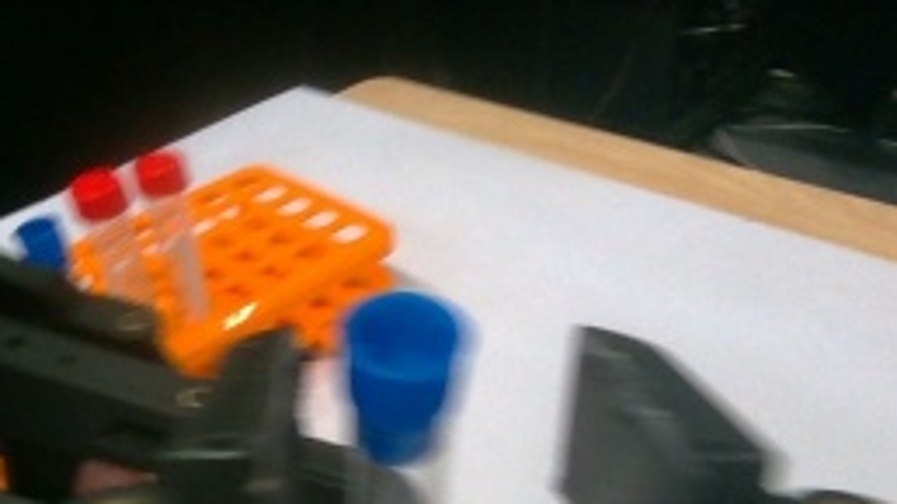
The span of the blue cap at pixel column 405, row 328 along its longest direction is 22 mm.
The span of the blue cap at pixel column 405, row 328 from edge to edge is 13 mm.
